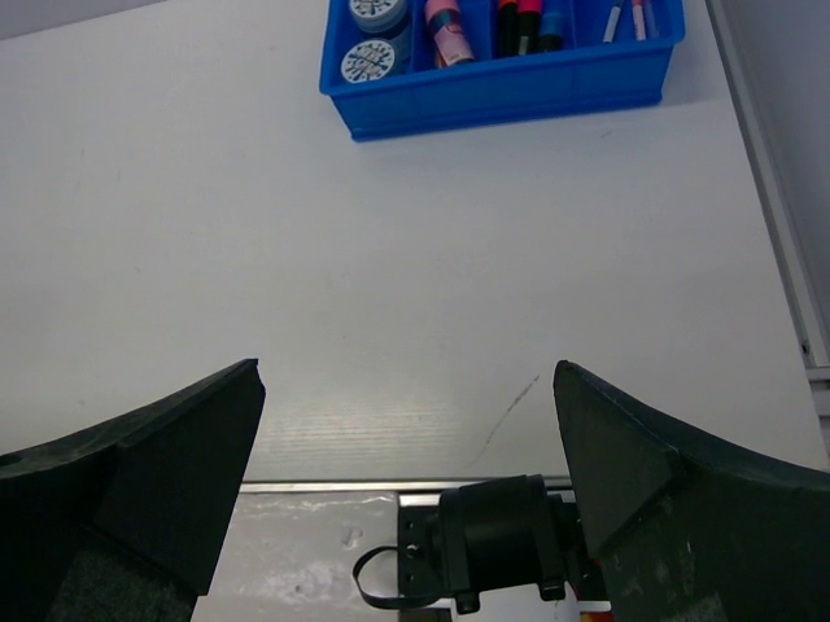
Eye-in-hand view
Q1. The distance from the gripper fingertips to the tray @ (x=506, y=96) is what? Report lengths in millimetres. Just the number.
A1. 443

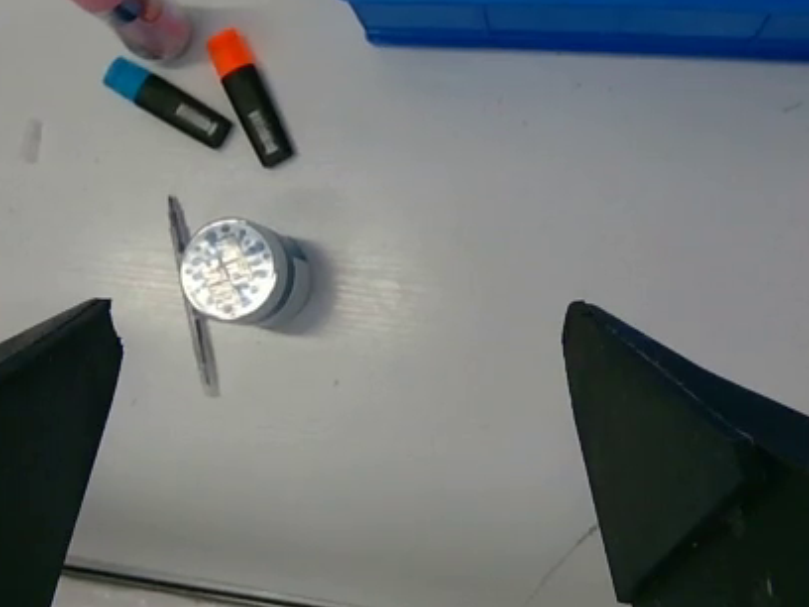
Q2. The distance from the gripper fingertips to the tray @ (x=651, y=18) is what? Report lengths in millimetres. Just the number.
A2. 374

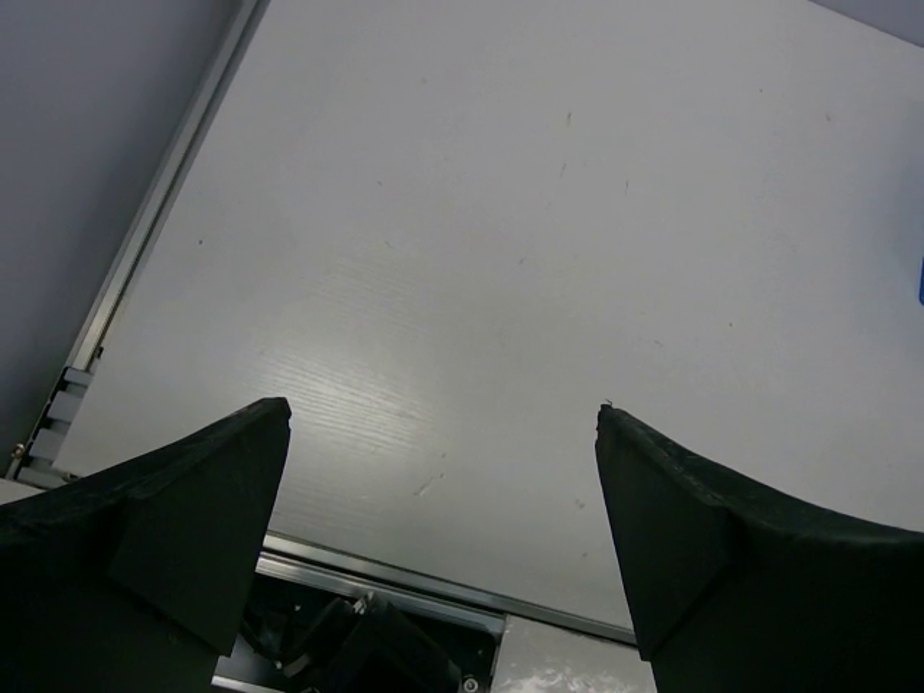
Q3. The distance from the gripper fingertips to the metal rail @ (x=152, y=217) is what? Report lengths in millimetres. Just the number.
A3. 419

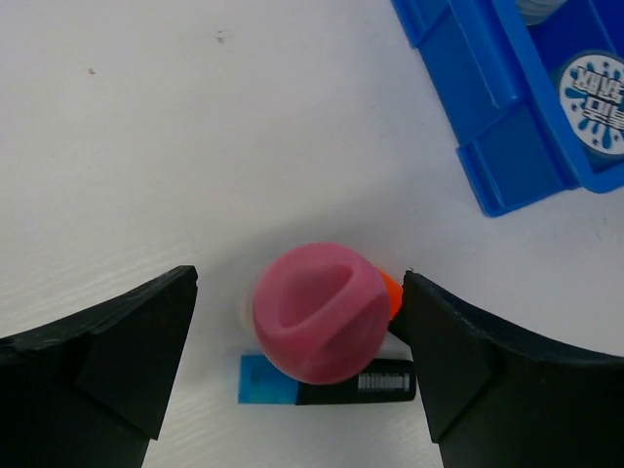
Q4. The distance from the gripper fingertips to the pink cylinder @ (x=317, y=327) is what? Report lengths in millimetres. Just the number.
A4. 50

